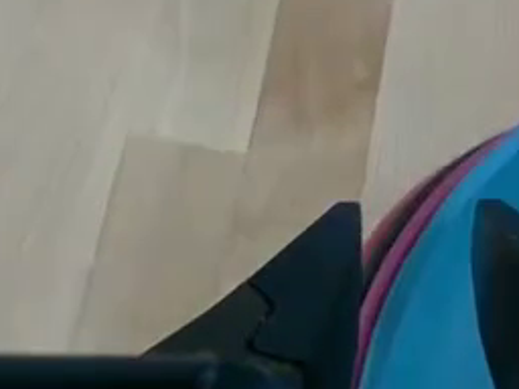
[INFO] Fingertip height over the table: 15.0 centimetres
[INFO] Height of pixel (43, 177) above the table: 0.0 centimetres
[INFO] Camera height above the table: 25.8 centimetres
